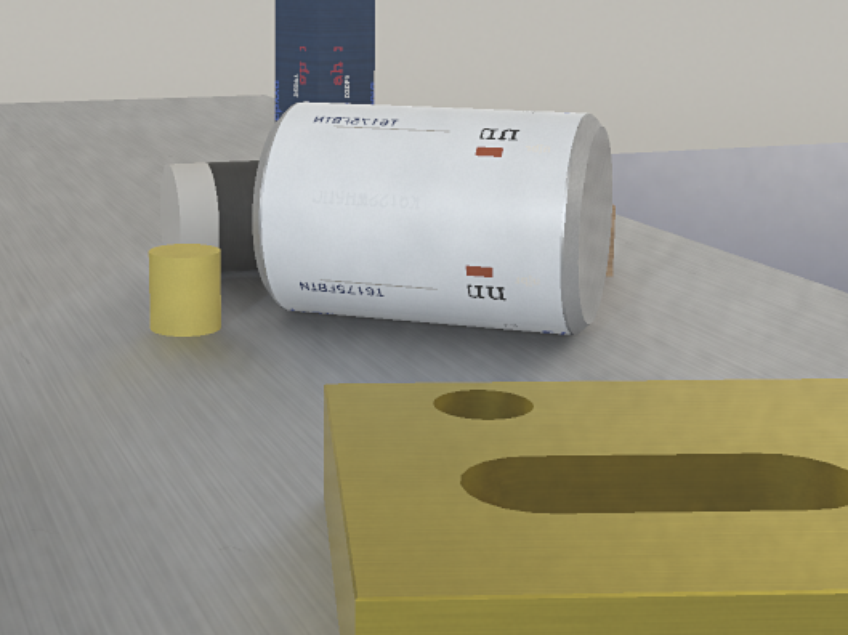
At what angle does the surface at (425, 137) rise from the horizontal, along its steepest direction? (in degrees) About 36 deg
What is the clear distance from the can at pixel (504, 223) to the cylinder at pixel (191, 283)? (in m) About 0.012 meters
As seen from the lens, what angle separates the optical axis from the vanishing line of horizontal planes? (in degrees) About 14 deg
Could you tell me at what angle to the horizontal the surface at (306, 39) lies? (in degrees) About 90 deg
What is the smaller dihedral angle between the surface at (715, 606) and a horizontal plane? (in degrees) About 90 deg
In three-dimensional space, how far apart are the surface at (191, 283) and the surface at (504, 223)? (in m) About 0.106 meters
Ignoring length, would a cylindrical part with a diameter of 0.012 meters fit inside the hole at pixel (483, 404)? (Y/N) Y
